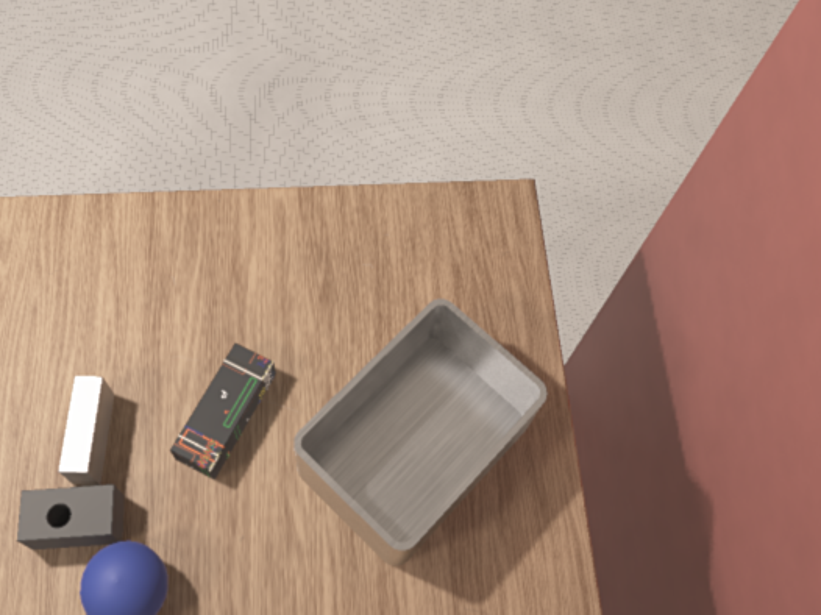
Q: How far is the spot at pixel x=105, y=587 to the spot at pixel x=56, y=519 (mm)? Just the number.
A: 83
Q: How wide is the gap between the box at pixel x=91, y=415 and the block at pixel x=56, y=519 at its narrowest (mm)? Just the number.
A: 8
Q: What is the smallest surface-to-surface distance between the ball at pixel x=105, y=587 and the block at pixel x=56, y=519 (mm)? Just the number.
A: 5
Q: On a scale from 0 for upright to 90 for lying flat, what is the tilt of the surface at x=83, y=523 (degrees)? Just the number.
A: 90
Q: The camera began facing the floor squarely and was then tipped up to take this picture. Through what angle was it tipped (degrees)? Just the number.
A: 23
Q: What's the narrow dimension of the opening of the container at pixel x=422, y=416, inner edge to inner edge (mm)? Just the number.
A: 97
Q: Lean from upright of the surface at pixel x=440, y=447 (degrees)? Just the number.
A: 90
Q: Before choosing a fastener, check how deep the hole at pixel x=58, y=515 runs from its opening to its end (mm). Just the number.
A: 29
